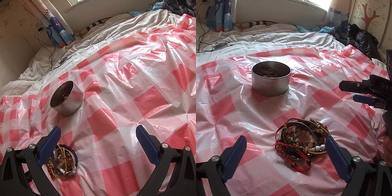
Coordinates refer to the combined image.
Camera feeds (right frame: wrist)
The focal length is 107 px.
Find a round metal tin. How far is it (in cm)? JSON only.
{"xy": [271, 79], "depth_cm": 21.7}
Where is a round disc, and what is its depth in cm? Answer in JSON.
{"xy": [219, 45], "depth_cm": 47.3}
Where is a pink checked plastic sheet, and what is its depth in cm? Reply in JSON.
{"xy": [204, 116], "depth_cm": 17.8}
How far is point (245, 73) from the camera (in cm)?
29.2
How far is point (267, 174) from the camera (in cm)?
12.1
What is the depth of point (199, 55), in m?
0.390
